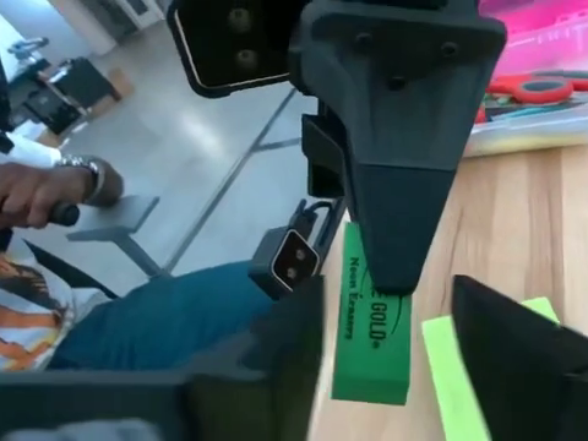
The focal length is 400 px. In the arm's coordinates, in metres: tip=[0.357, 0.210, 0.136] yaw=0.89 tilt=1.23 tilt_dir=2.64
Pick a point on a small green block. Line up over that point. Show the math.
Small green block: at (374, 326)
Spot straight below the gripper: (387, 290)
Error right in the picture ≈ -0.006 m
Error up in the picture ≈ -0.006 m
Picture right, in the arm's axes = (cos(yaw), sin(yaw)) = (cos(0.89), sin(0.89)) = (0.629, 0.777)
Picture up, in the arm's axes = (-sin(yaw), cos(yaw)) = (-0.777, 0.629)
Move = error right × picture right + error up × picture up = -0.006 × (0.629, 0.777) + (-0.006) × (-0.777, 0.629) = (0.001, -0.008) m
New position = tip + move = (0.357, 0.210) + (0.001, -0.008) = (0.358, 0.202) m
Length of the move = √(0.001² + (-0.008)²) = 0.008 m
Lined up before moving (within 0.02 m)? 0.008 < 0.02, so yes
